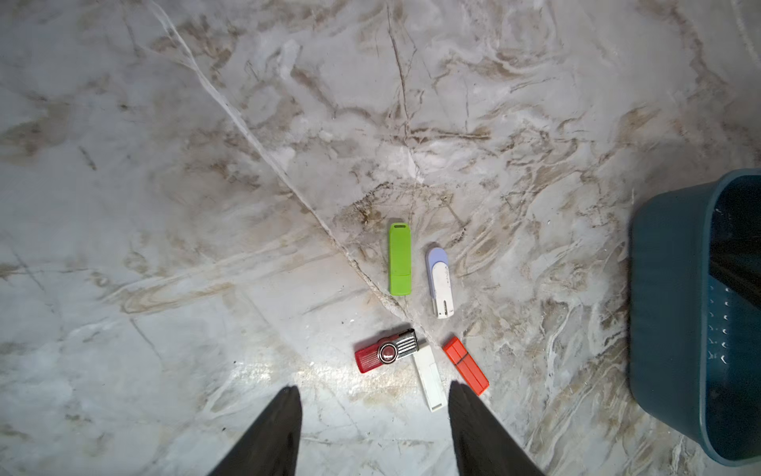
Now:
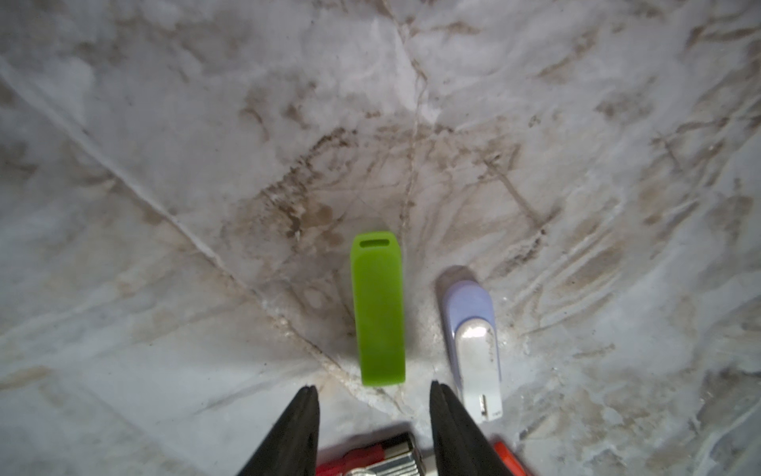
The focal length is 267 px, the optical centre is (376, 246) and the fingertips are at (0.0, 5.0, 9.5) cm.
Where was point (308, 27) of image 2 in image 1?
[378, 146]
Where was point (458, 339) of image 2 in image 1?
[433, 271]
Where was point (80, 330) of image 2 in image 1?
[255, 262]
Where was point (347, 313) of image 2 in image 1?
[383, 260]
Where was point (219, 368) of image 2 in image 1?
[320, 287]
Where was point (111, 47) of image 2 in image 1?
[304, 145]
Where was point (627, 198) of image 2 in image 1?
[495, 218]
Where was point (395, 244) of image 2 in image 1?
[408, 227]
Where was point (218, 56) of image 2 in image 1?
[344, 152]
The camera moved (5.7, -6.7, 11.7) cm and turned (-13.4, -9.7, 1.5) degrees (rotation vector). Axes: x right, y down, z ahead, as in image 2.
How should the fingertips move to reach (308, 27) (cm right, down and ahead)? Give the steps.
Match in image 1: (378, 146)
Lens distortion: small
Without the rotation = (378, 146) rotated by (13.4, 9.7, -1.5) degrees = (423, 63)
Parallax in x = 423 − 308 = 115 px
Pixels from centre = 423 − 376 = 47 px
Depth = (focal length × move right − pixels from centre × move ahead) ÷ parallax = (267 × 5.7 − 47 × 11.7) ÷ 115 = (1521.9 − 549.9) ÷ 115 = 972 ÷ 115 = 8.5 cm
Right of the camera ≈ -2.2 cm
Down from the camera ≈ -6.6 cm
From the fingertips = (right, down, depth) − fingertips = (-2.2, -6.6, 8.5) − (0.0, 5.0, 9.5) = (-2.2, -11.6, -1.0) cm
Would closing now pinch that exact spot? no
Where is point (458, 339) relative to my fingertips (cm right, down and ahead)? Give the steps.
Match in image 1: (433, 271)
Lens distortion: small
Without the rotation = (433, 271) rotated by (13.4, 9.7, -1.5) degrees = (483, 206)
Parallax in y = 206 − 339 = -133 px
Pixels from centre = 206 − 246 = -40 px
Depth = (focal length × move down − pixels from centre × move ahead) ÷ parallax = (267 × (-6.7) − (-40) × 11.7) ÷ (-133) = (-1788.9 − (-468)) ÷ (-133) = -1320.9 ÷ (-133) = 9.9 cm
Right of the camera ≈ 3.0 cm
Down from the camera ≈ 3.2 cm
From the fingertips = (right, down, depth) − fingertips = (3.0, 3.2, 9.9) − (0.0, 5.0, 9.5) = (3.0, -1.8, 0.4) cm
Would closing now pinch that exact spot? maybe
